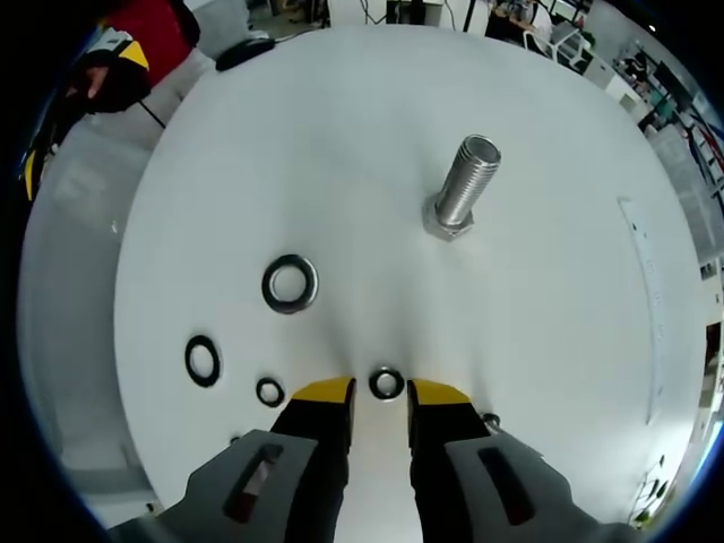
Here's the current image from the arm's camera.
<question>In this picture, how far from the camera is the spot at [419, 390]?</question>
<answer>9.9 cm</answer>
<question>What is the distance between the camera and the spot at [471, 130]?</question>
<answer>16.8 cm</answer>
<question>Guess how far the small washer at [387, 381] is from the lens.</question>
<answer>12.1 cm</answer>
<question>What distance is there between the bolt at [465, 181] and the white table at [339, 112]?</question>
<answer>14.5 cm</answer>
